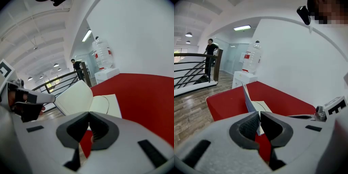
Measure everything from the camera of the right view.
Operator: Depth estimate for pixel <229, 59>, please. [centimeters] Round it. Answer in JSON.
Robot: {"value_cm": 350}
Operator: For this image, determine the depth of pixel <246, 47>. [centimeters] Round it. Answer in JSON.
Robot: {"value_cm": 291}
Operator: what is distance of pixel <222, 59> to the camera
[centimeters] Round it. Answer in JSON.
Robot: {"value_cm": 345}
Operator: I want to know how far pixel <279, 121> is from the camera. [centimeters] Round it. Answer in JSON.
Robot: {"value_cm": 6}
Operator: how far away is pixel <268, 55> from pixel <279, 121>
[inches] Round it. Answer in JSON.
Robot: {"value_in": 36}
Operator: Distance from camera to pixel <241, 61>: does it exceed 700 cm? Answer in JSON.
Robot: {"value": false}
